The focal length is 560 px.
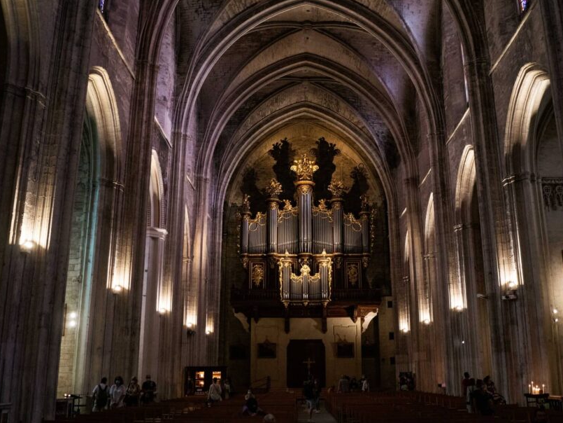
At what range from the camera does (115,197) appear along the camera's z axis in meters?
16.7

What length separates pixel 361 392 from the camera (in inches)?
1039

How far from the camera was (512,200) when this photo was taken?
15.7 metres

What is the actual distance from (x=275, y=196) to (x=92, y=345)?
72.9 ft

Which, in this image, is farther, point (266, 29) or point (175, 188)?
point (266, 29)

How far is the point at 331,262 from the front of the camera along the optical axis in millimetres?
34539

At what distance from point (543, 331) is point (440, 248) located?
819 centimetres

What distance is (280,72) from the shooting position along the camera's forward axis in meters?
30.6

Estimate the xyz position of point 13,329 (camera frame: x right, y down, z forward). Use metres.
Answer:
(-4.80, 2.11, 10.26)

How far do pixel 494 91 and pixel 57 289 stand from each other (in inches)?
536

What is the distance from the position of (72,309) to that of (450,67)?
53.6ft

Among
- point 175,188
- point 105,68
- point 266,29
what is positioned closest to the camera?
point 105,68

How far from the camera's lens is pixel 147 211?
20132 mm

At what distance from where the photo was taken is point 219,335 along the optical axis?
35.2m

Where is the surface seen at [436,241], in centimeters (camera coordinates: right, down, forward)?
(643, 127, 2312)

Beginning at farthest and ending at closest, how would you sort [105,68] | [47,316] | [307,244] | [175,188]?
[307,244]
[175,188]
[105,68]
[47,316]

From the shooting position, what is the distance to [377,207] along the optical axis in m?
37.7

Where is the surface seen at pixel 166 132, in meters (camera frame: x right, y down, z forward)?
(-4.61, -3.15, 22.70)

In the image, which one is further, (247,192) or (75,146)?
(247,192)

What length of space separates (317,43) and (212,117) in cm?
677

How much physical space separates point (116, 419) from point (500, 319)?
10959 mm

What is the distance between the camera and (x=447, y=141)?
2279 cm

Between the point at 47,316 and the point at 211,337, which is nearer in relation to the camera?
the point at 47,316
